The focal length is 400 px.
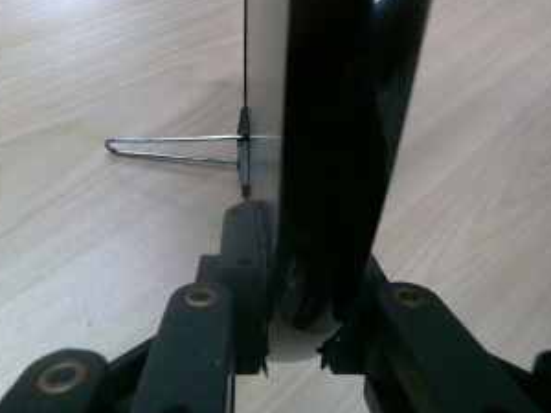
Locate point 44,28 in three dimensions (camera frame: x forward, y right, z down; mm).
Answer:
(226, -137, -106)

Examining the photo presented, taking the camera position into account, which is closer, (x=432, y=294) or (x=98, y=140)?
(x=432, y=294)

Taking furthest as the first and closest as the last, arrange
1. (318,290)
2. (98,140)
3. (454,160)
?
(454,160) → (98,140) → (318,290)

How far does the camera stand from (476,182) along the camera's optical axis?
26.5 centimetres

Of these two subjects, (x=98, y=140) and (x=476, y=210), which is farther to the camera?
(x=476, y=210)

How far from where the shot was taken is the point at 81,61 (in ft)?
0.735

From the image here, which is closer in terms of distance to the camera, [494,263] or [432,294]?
[432,294]

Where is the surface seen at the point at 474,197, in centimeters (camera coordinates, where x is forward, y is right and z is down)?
(26.0, 12.4, -0.6)

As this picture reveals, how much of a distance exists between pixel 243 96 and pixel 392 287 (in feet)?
0.612

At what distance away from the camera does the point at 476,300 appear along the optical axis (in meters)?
0.229

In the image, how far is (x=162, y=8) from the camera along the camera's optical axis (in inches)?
10.11

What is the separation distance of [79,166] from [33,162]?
2.2 centimetres

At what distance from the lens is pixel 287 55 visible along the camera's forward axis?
4.9 centimetres

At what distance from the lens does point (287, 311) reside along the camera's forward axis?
7.1 centimetres

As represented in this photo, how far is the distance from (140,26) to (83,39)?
3.6 cm

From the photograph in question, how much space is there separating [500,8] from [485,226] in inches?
8.69

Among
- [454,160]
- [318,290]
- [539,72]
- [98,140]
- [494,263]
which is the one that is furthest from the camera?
[539,72]

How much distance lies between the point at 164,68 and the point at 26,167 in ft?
0.323

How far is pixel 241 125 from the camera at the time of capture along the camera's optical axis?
220mm

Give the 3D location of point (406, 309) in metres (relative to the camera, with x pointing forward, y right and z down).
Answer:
(0.071, 0.023, 0.018)

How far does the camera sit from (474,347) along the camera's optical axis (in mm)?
63

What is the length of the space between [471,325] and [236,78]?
19.7 cm

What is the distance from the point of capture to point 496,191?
267 millimetres
